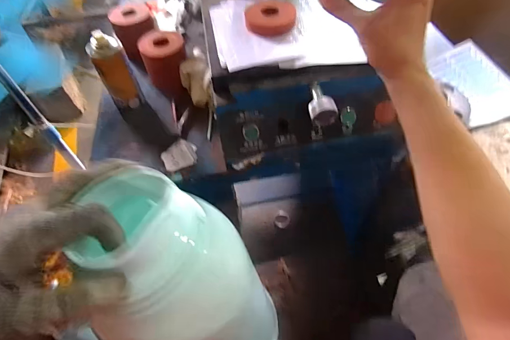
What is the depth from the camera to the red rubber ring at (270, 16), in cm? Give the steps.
Edges: (244, 18), (296, 18)
True size across the view: about 10.1 cm
Size in the image = 296 - 244 = 52 px
Focal length: about 320 px
Depth = focal length * true size / size in the image = 320 * 10.1 / 52 = 62.2 cm
